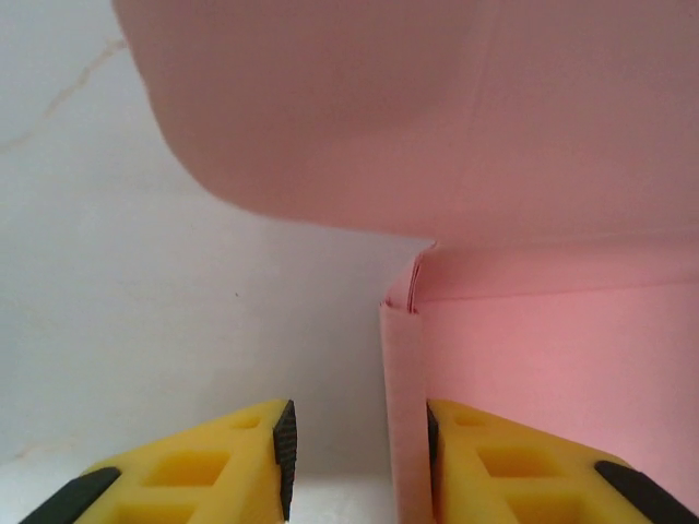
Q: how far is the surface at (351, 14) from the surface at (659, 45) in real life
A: 9.3 centimetres
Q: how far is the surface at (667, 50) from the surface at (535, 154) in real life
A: 5.3 centimetres
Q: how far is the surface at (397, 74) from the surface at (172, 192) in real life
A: 6.9 centimetres
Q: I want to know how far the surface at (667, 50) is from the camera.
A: 12.7 centimetres
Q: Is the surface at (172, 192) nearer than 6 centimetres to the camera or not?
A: nope
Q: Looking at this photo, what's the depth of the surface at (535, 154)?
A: 12.2 centimetres
